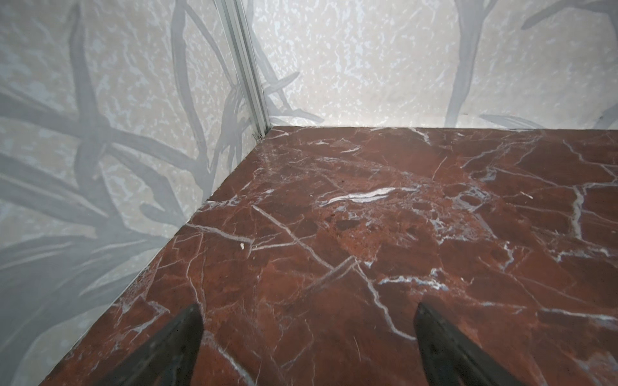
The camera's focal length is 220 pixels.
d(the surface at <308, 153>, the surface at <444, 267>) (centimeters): 25.2
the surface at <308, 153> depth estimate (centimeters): 37.5
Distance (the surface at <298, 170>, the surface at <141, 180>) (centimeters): 21.7
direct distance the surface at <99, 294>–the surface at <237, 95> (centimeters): 37.4
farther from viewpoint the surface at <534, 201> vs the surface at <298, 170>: surface at <298, 170>
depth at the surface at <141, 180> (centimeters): 29.4
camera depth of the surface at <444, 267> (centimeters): 19.6
